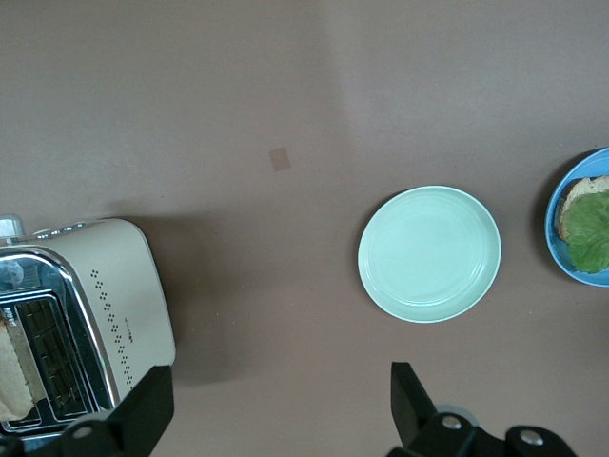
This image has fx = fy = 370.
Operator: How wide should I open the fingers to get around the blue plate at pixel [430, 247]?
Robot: Somewhere near 20.0 centimeters.
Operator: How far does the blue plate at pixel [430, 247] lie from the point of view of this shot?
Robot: Roughly 52.8 centimeters.
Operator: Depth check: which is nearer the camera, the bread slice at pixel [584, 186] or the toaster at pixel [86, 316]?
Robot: The nearer one is the toaster.
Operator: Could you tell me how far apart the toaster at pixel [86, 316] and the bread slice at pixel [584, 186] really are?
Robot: They're about 63.1 centimeters apart.
